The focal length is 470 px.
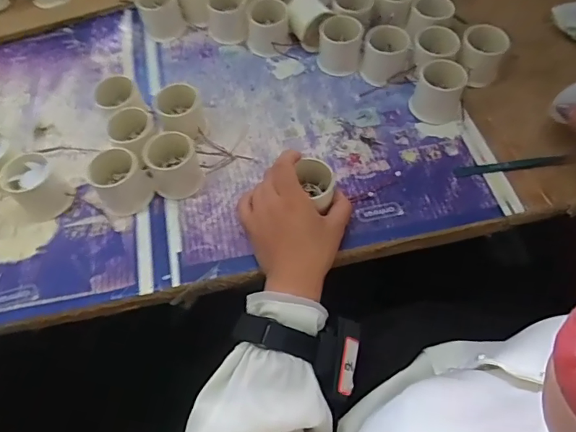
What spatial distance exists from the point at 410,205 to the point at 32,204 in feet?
1.314

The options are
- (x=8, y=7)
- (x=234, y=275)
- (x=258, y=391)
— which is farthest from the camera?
(x=8, y=7)

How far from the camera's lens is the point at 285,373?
377 mm

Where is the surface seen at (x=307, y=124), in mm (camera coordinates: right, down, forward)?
(23, -109, 562)

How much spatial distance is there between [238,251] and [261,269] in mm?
37

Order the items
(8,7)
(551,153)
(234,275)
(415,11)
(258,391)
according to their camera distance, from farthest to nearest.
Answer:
(8,7) → (415,11) → (551,153) → (234,275) → (258,391)

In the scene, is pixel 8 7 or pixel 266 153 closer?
pixel 266 153

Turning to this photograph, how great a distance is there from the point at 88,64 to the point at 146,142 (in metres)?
0.213

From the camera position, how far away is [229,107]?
582 millimetres

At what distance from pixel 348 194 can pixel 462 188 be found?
0.402 feet

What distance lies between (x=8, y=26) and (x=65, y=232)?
0.383 meters

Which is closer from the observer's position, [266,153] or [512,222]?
[512,222]

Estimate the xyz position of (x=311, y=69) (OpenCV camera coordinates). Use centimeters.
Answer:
(3.0, -19.0, 60.9)

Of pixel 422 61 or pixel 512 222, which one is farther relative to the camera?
pixel 422 61

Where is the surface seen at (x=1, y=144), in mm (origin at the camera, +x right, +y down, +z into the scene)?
(-314, -78, 515)

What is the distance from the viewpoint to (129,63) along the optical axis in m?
0.625

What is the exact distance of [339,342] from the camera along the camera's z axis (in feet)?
1.346

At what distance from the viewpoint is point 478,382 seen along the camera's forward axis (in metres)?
0.313

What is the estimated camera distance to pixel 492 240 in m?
0.519

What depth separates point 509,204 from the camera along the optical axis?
490 millimetres

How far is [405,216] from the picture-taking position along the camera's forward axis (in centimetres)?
48.7

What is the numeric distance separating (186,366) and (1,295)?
63.1 centimetres

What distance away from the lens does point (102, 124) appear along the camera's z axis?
1.869 feet
